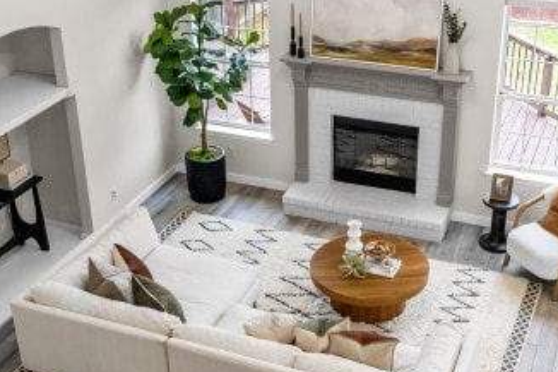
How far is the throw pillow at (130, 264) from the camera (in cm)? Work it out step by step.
Edge pixels: (112, 251), (152, 274)
Real size: about 36.6 cm
Size in pixels = sqrt((152 - 112)^2 + (274 - 251)^2) = 46 px
Focal length: about 890 px
Distance from the camera = focal length * real size / size in pixels = 890 * 36.6 / 46 = 708.1 cm
